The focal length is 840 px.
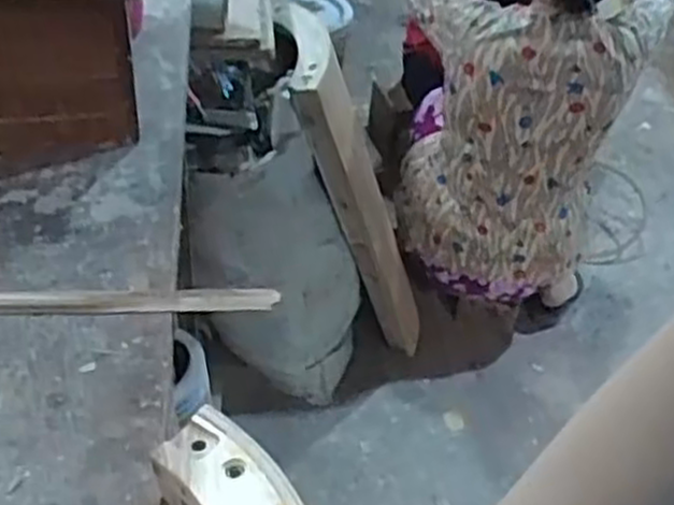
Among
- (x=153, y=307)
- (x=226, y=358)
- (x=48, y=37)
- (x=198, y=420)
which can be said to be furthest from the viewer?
(x=226, y=358)

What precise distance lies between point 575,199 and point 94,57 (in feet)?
3.72

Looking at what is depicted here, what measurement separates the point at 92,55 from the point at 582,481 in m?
0.59

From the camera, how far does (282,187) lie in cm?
144.1

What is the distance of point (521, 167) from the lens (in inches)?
62.69

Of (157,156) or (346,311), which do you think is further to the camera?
(346,311)

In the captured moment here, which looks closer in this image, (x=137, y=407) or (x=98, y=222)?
(x=137, y=407)

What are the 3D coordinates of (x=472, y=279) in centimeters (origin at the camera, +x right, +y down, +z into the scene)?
(27.9, 6.0, 174.9)

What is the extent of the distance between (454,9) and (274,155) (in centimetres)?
46.1

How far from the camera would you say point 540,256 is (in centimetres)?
169.5

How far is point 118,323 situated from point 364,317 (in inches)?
42.18

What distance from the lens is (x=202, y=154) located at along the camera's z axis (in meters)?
1.35

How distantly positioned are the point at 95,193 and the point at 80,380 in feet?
0.73

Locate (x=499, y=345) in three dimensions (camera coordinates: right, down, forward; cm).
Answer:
(35.6, 20.8, 185.1)

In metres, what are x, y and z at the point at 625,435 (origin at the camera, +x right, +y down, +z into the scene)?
(0.121, 0.078, 0.352)

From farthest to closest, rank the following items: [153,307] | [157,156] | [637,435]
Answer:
[157,156]
[153,307]
[637,435]

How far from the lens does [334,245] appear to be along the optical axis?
1556 millimetres

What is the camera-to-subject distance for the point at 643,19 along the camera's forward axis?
1584 mm

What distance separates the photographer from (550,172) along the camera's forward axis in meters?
1.59

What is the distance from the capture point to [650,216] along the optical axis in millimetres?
2258

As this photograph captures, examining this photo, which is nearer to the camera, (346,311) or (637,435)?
(637,435)

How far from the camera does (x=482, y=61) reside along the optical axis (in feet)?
5.03

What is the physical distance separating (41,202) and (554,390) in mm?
1297
